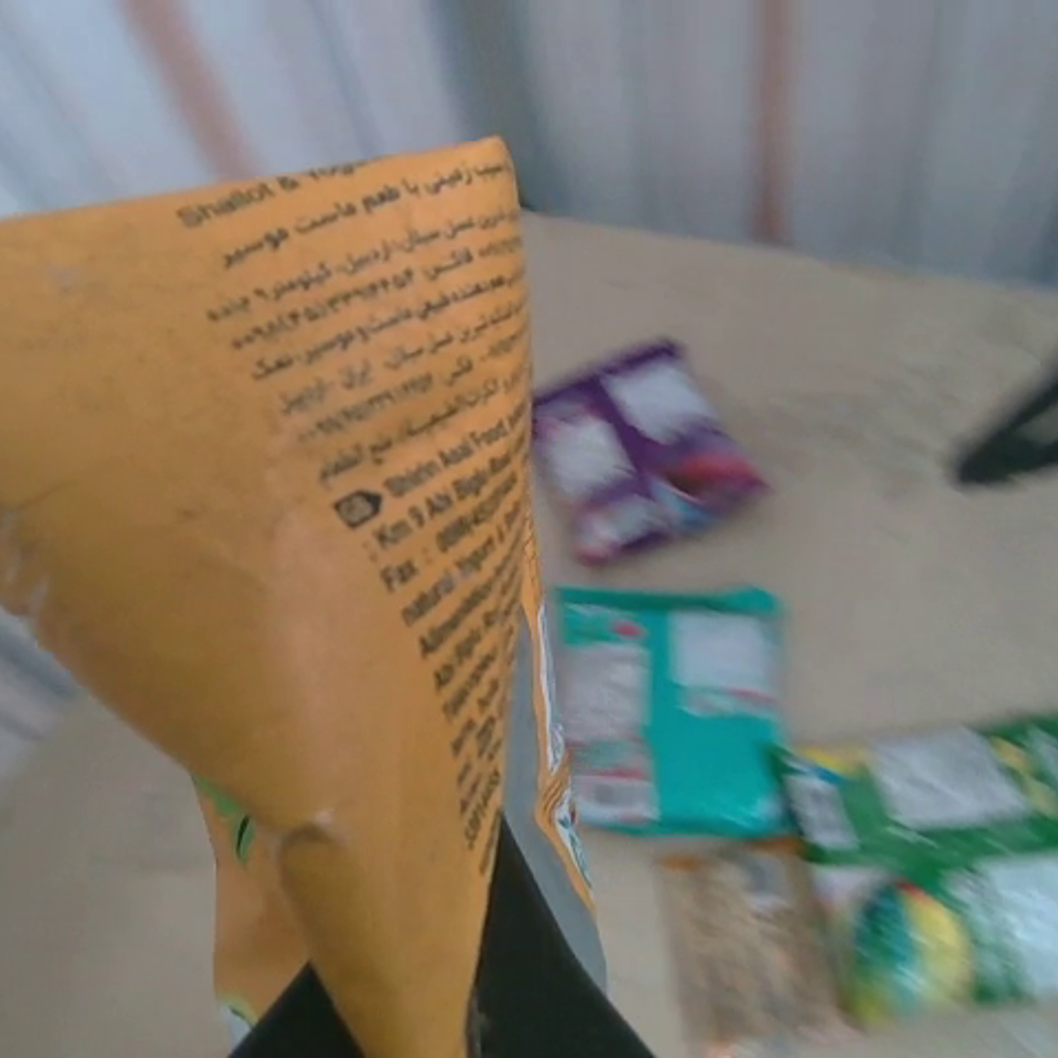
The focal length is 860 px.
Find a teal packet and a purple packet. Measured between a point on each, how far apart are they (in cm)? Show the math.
Teal packet: at (668, 677), depth ≈ 49.2 cm
Purple packet: at (640, 457), depth ≈ 58.7 cm
Difference in the image plane ≈ 13.3 cm
Depth difference = 58.7 − 49.2 = 9.5 cm
Straight-line distance = √(difference in the image plane² + depth difference²) = √(13.3² + 9.5²) = 16.3 cm
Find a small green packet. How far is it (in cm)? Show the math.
Pixel: (977, 858)
Edge pixels: (950, 728), (985, 1003)
Apparent size = √((985 − 950)² + (1003 − 728)²) = 277 px
Real size ≈ 13.1 cm
Distance = focal length × real size / apparent size = 860 × 13.1 / 277 = 40.7 cm
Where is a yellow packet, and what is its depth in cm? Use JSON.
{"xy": [212, 428], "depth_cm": 5.3}
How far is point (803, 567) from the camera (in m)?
0.55
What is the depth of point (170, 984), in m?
0.50
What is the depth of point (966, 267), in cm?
70.7
